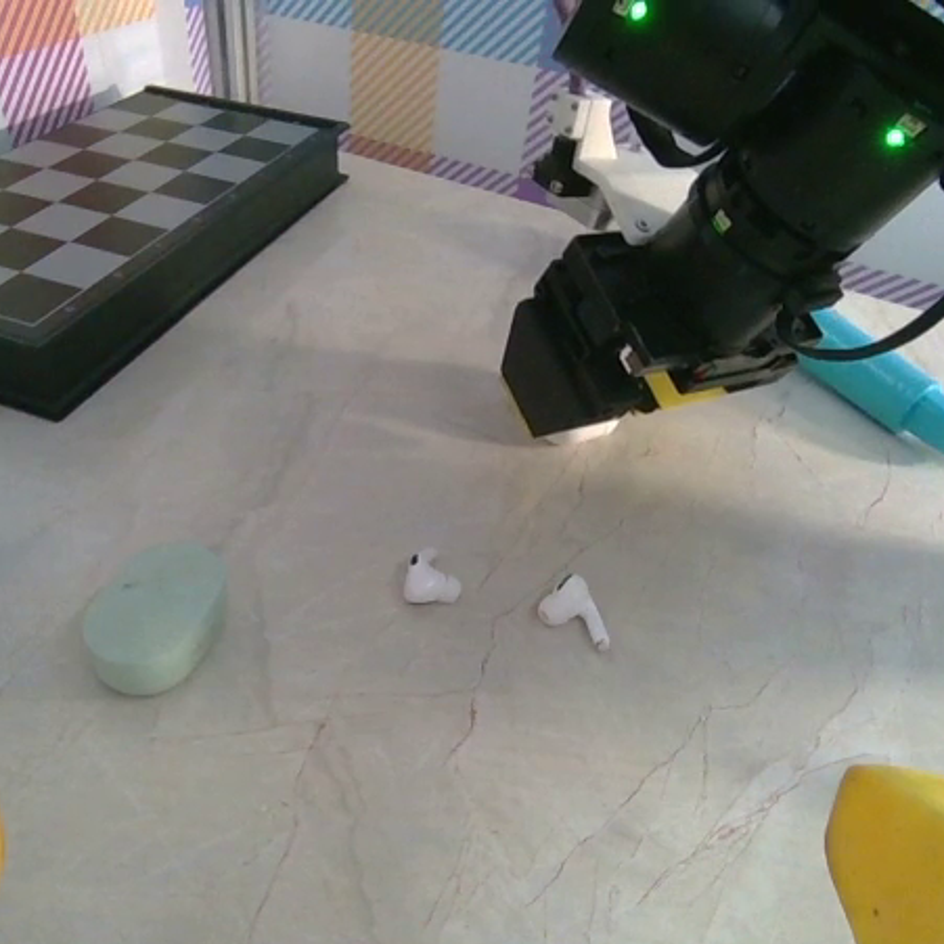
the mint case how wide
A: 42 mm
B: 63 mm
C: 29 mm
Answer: A
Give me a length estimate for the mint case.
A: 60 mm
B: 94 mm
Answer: A
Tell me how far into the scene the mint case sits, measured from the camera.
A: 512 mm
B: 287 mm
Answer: B
